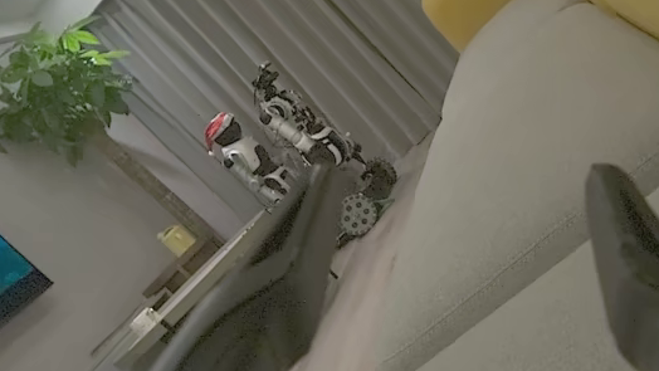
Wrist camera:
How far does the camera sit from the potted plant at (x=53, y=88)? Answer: 356.1 centimetres or so.
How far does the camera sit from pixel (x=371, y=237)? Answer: 294.6 centimetres or so.
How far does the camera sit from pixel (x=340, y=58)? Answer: 391.6 centimetres or so.
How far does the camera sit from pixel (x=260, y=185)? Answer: 395.5 centimetres or so.
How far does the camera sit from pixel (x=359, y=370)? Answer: 181.8 centimetres or so.
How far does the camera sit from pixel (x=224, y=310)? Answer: 8.9 centimetres or so.
